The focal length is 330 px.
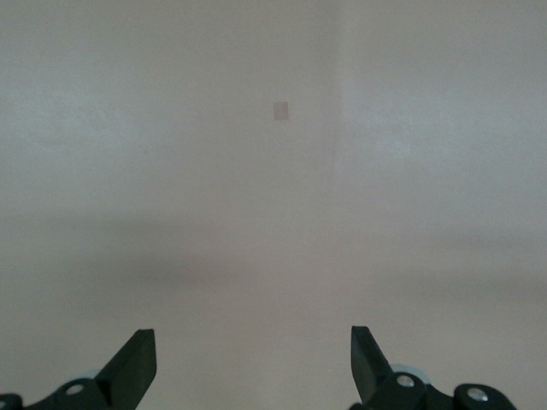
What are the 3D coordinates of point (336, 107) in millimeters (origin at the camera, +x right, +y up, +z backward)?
(100, 168, -547)

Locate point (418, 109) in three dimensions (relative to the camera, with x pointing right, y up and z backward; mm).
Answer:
(238, 165, -550)

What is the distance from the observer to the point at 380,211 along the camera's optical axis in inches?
22.44

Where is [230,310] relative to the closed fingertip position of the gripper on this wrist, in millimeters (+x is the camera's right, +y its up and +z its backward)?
(-71, -118, -422)

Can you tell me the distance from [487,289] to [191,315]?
534 mm

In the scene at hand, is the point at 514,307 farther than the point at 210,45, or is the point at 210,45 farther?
the point at 514,307

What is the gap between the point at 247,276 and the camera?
22.80 inches

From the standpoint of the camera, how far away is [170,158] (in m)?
0.551

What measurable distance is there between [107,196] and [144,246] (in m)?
0.105

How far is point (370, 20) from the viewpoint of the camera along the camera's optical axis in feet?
1.742

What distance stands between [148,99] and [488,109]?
1.859ft

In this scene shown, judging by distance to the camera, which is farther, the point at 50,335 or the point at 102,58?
the point at 50,335

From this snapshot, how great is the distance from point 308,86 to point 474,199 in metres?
0.346

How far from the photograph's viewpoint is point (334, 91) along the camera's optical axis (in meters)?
0.544

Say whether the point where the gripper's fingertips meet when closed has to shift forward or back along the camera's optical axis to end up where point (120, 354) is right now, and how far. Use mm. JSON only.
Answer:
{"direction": "back", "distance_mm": 38}

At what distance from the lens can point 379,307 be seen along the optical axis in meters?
0.591

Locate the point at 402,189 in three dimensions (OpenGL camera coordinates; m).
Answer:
(0.216, 0.033, -0.566)

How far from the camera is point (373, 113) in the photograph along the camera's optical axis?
0.549 metres

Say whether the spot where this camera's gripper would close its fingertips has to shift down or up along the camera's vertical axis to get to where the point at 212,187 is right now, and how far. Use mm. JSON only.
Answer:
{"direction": "up", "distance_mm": 98}

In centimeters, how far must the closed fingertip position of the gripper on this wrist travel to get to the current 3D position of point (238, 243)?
41.1

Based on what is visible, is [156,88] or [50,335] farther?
[50,335]

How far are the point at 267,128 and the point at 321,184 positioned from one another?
0.431 ft

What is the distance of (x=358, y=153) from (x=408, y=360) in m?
0.389

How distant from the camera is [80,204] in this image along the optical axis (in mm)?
557

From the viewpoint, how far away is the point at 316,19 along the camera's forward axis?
0.529 metres
